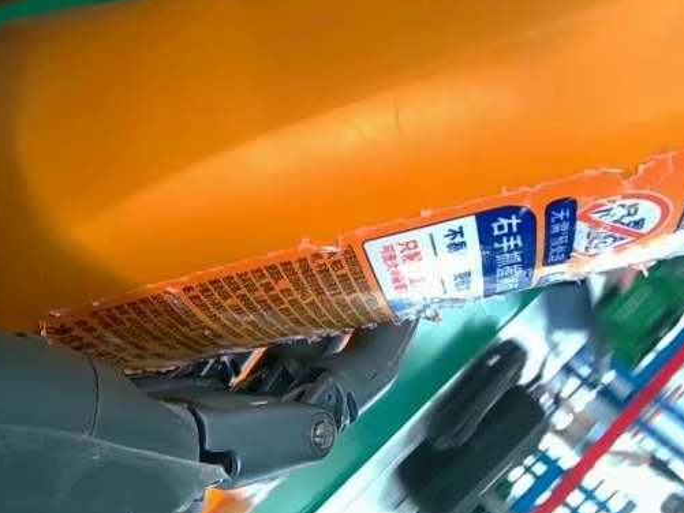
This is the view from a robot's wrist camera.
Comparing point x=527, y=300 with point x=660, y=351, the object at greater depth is point x=660, y=351.
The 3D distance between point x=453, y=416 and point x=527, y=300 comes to 7.2 inches.
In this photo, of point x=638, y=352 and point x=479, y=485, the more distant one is point x=638, y=352.
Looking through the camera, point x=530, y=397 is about 35.6 inches away.
